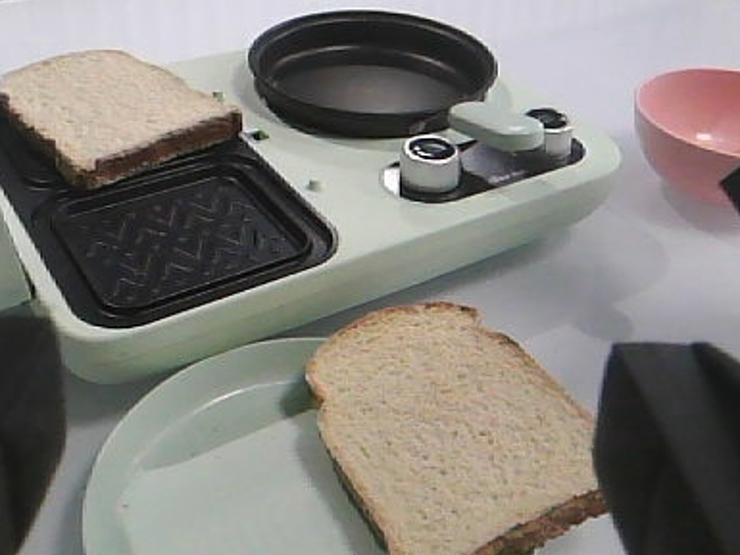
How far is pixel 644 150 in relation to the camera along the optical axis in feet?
2.054

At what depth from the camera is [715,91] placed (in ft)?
2.191

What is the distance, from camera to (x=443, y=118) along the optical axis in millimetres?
563

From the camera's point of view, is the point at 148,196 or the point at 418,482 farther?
the point at 148,196

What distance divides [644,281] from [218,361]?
261mm

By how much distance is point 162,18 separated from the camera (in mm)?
846

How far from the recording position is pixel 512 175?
535 millimetres

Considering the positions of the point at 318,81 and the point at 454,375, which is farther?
the point at 318,81

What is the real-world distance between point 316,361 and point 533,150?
0.652ft

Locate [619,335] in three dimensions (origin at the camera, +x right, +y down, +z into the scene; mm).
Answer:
(135, 30, 523)

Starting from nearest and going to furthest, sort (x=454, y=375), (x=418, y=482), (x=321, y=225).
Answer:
(x=418, y=482) < (x=454, y=375) < (x=321, y=225)

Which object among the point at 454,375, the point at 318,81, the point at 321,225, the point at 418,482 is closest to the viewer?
the point at 418,482

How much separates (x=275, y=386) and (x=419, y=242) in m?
0.103

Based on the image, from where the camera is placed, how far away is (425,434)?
1.374 feet

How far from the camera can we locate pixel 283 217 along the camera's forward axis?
49.0 cm

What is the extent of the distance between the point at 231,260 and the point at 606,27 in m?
0.558

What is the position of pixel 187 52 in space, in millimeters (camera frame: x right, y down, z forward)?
(-156, -192, 787)

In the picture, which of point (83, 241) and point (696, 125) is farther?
point (696, 125)

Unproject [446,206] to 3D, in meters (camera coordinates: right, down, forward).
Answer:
(0.041, -0.038, 0.505)

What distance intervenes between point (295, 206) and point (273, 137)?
0.245 feet

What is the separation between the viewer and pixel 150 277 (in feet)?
1.469

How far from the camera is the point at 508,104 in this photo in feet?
1.998

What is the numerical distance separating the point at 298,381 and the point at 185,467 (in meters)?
0.071
